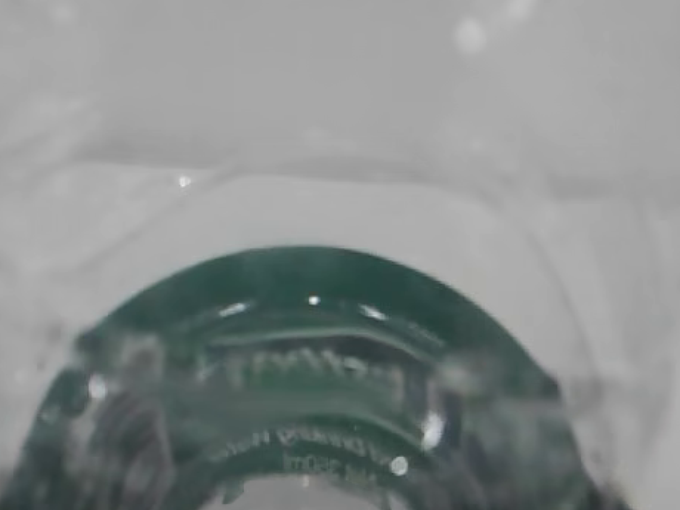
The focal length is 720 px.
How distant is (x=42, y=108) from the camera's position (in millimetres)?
339

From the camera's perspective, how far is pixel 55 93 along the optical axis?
0.336m

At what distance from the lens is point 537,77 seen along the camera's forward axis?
1.045 ft

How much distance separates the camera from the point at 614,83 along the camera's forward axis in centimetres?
31.8

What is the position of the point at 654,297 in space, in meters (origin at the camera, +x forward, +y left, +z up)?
(0.257, -0.107, -0.015)

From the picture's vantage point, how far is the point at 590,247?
28.0cm

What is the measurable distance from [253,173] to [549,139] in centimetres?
13.5

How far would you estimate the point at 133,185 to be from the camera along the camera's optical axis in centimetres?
30.0

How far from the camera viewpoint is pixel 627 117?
0.328 meters

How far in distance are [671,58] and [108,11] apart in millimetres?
237

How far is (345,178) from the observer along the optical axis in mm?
317

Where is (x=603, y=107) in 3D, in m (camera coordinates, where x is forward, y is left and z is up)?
(0.325, -0.114, 0.064)

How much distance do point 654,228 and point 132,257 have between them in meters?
0.201

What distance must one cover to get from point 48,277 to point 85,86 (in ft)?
0.401

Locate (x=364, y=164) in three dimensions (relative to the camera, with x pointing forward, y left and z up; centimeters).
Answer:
(32.8, -1.1, 4.1)

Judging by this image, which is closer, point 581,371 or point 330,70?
point 581,371

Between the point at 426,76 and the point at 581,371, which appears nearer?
the point at 581,371

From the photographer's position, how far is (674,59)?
310 millimetres

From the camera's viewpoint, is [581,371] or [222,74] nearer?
[581,371]

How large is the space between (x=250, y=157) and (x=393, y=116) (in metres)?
0.068

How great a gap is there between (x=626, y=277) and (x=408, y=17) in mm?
135
